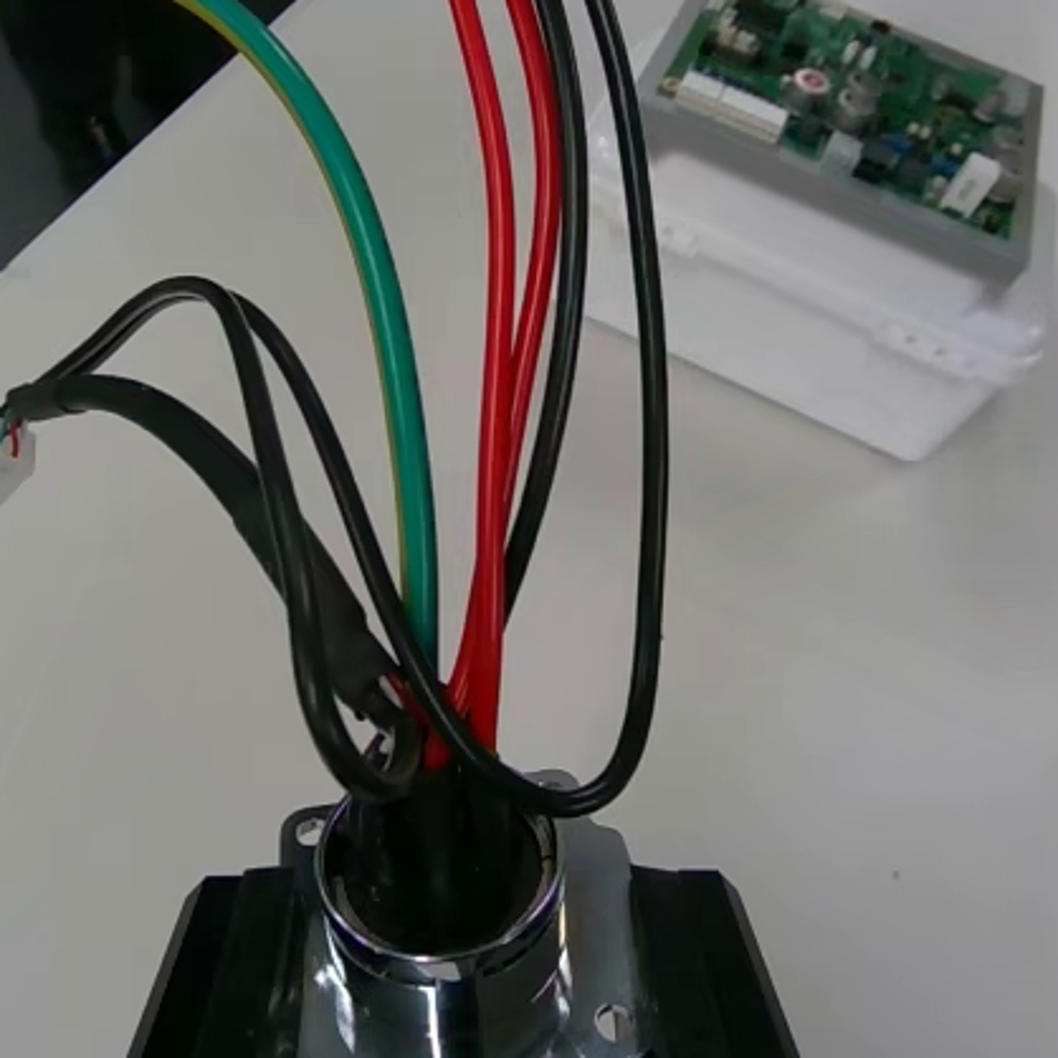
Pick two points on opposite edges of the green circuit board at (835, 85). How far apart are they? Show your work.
True span ~ 17.8 cm
Edge pixels: (694, 21), (1030, 175)
Apparent span = sqrt((1030 - 694)**2 + (175 - 21)**2) = 370 px
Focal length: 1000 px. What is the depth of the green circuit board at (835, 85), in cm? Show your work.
Depth = focal length * true span / apparent span = 1000 * 17.8 / 370 = 48.1 cm
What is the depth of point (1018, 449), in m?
0.573
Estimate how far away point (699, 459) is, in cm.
52.8
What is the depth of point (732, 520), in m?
0.508
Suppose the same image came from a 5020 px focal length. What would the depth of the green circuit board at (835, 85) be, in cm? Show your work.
Depth = focal length * true span / apparent span = 5020 * 17.8 / 370 = 241.5 cm
